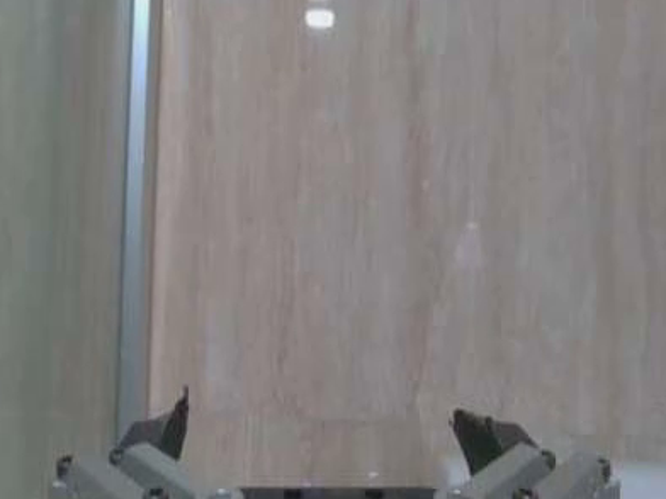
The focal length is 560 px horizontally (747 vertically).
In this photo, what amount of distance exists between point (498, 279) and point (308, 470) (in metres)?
0.319

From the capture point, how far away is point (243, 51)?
797mm

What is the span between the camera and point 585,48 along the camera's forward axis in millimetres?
787

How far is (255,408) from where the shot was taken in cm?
74.4

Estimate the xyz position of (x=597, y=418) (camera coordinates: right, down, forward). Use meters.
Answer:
(0.340, 0.165, 0.733)

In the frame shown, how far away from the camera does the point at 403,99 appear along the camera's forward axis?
30.86 inches

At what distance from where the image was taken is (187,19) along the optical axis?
803 millimetres

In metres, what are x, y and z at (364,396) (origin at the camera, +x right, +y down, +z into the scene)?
(0.039, 0.148, 0.741)

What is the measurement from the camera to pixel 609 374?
2.422 ft

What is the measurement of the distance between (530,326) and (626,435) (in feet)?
0.513

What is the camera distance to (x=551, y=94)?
2.560ft

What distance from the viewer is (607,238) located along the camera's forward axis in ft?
2.481

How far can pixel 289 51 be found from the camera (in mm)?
796

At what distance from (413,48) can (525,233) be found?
24.8 cm

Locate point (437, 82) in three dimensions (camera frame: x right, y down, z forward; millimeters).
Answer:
(144, -175, 785)

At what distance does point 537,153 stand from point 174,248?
51.3 centimetres

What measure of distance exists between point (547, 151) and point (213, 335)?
497mm
